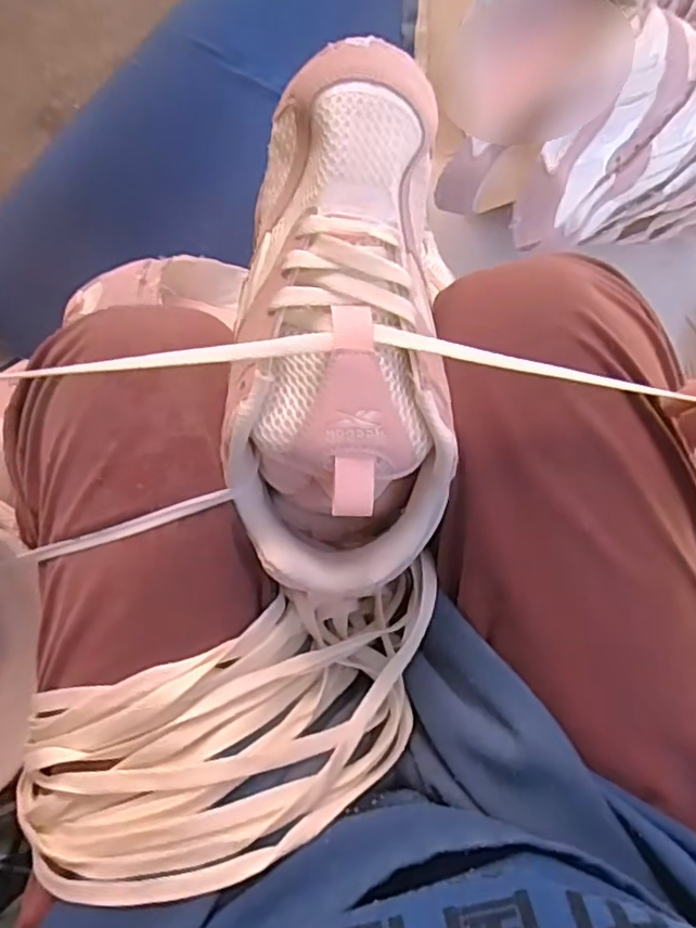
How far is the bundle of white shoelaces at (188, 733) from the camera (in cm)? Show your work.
Opposite edges: (18, 786), (432, 614)
Actual size ≈ 19.9 cm
Size in pixels = √((432 - 18)² + (786 - 614)²) = 448 px
Focal length ≈ 670 px
Distance from the camera = focal length · actual size / size in pixels = 670 · 19.9 / 448 = 29.8 cm
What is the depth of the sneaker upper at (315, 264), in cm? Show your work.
Opposite edges: (339, 41), (339, 597)
Actual size ≈ 24.4 cm
Size in pixels = 597 - 41 = 556 px
Distance from the camera = focal length · actual size / size in pixels = 670 · 24.4 / 556 = 29.4 cm
